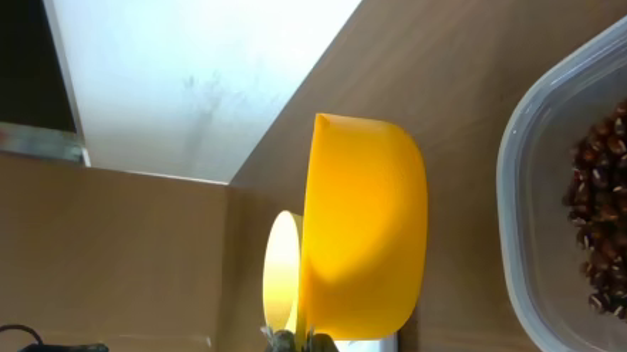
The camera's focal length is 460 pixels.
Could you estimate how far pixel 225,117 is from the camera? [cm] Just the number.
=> 89.0
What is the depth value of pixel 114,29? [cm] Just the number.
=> 64.8
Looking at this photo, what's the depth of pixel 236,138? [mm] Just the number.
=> 975
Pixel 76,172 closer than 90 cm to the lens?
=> no
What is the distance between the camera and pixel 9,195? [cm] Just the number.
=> 108.9
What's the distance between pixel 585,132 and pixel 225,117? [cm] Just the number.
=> 76.1
